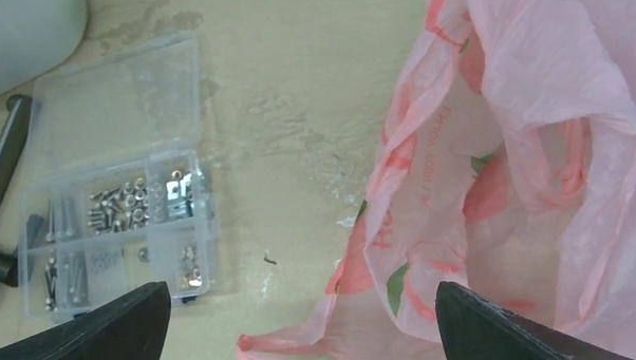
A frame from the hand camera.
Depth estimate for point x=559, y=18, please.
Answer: 237mm
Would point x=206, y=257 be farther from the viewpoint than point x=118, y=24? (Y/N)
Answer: N
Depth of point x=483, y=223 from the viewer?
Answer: 384mm
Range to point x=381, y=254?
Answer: 312mm
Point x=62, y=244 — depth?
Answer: 466mm
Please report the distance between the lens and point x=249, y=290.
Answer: 417mm
